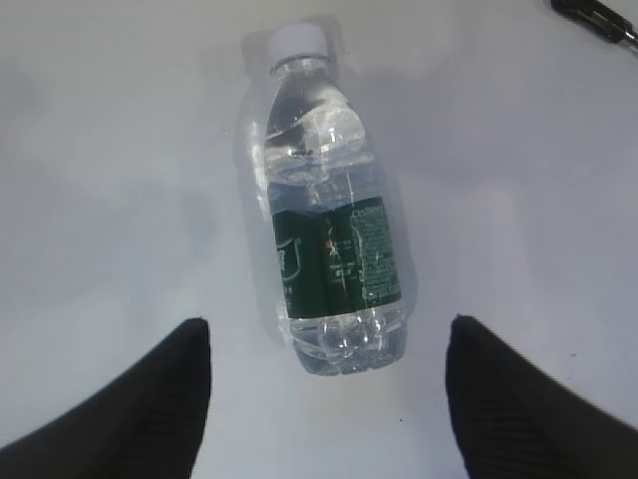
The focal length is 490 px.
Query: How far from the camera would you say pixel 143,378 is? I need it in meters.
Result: 0.09
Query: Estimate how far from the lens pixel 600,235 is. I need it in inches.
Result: 12
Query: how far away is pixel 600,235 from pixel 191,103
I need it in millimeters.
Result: 254
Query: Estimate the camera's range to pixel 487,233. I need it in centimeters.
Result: 29
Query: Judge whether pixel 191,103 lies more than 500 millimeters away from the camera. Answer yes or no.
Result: No.
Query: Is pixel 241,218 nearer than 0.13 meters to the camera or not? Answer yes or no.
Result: No.
